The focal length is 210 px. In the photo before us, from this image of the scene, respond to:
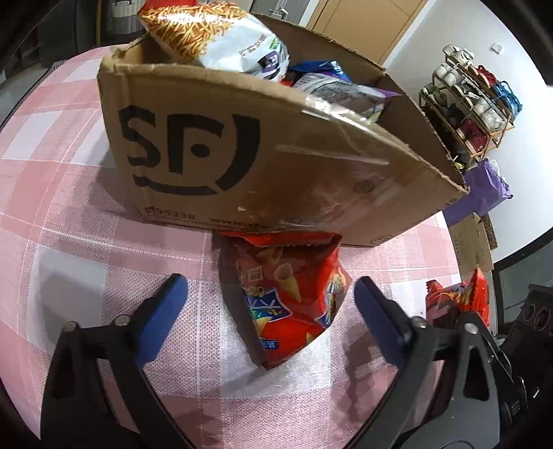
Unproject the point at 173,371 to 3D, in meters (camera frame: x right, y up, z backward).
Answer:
(-0.054, -0.086, -0.085)

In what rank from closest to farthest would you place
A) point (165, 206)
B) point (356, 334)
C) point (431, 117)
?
point (165, 206), point (356, 334), point (431, 117)

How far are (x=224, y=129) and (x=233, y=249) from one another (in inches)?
3.28

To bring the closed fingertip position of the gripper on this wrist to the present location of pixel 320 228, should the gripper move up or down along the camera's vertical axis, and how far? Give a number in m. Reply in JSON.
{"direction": "up", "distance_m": 0.027}

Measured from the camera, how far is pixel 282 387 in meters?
0.098

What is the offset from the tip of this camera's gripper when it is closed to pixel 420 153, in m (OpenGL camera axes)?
(0.125, 0.088, -0.011)

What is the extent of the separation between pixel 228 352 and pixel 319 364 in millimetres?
59

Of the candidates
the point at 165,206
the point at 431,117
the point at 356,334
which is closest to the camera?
the point at 165,206

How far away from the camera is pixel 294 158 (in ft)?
0.250

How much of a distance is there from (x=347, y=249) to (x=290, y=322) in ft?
0.285

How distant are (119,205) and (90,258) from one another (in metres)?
0.041

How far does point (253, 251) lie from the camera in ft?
0.366

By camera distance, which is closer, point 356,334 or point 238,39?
point 238,39

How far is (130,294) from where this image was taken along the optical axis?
96mm

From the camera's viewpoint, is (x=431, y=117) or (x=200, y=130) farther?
(x=431, y=117)

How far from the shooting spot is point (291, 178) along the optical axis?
0.087m

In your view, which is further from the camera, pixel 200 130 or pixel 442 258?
pixel 442 258

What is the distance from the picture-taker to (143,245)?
11.2 centimetres

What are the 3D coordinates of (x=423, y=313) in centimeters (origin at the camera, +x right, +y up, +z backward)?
(15.1, -9.6, -15.6)

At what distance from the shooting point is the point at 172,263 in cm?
11.4

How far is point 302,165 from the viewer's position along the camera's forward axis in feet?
0.262

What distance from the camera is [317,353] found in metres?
0.114

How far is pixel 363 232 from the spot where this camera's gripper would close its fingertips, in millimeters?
68

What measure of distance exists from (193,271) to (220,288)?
0.019 m

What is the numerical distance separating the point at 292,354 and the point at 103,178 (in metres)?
0.170

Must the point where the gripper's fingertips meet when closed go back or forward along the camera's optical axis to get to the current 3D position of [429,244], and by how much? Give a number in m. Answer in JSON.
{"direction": "forward", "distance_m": 0.075}

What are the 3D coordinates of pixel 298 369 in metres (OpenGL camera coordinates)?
(0.016, -0.094, -0.106)
